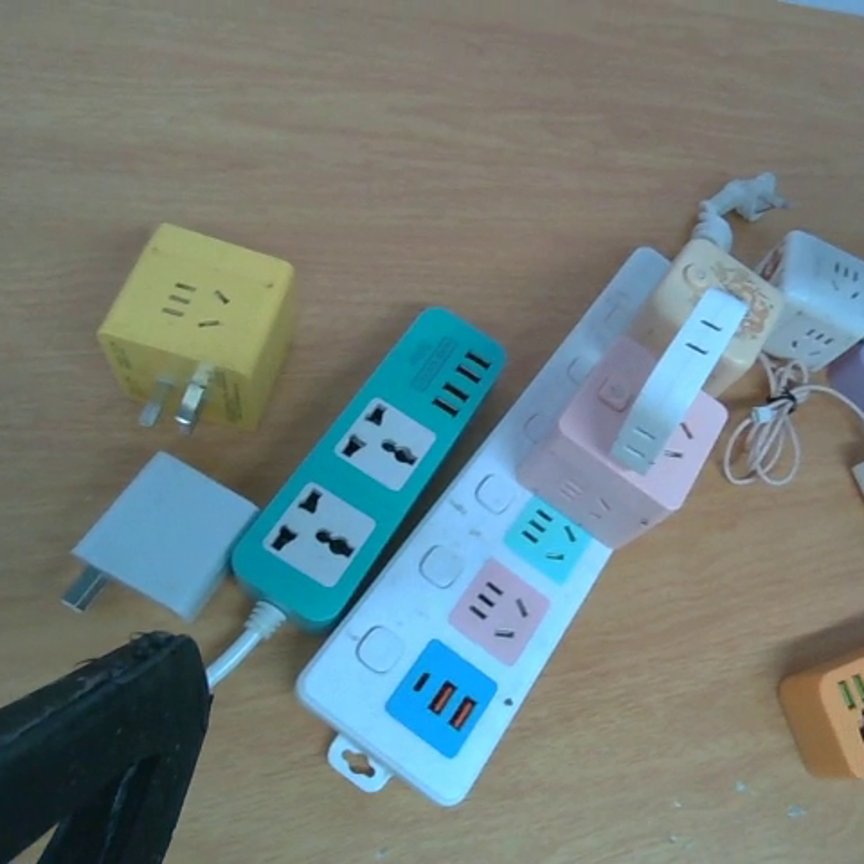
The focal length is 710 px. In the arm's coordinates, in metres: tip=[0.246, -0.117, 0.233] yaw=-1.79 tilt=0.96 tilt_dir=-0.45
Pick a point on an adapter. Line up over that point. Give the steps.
Adapter: at (195, 333)
Going straight down, the gripper lands at: (368, 742)
Offset right in the picture: about -0.087 m
Offset up in the picture: about 0.143 m
Picture right, in the arm's axes = (cos(yaw), sin(yaw)) = (cos(-1.79), sin(-1.79)) = (-0.217, -0.976)
Picture up, in the arm's axes = (-sin(yaw), cos(yaw)) = (0.976, -0.217)
Move = offset right * picture right + offset up * picture up = -0.087 * (-0.217, -0.976) + 0.143 * (0.976, -0.217) = (0.158, 0.054) m
New position = tip + move = (0.246, -0.117) + (0.158, 0.054) = (0.404, -0.063) m
Length of the move = sqrt(0.158^2 + 0.054^2) = 0.167 m
Lined up before the move (within 0.02 m)? 0.167 >= 0.02, so no
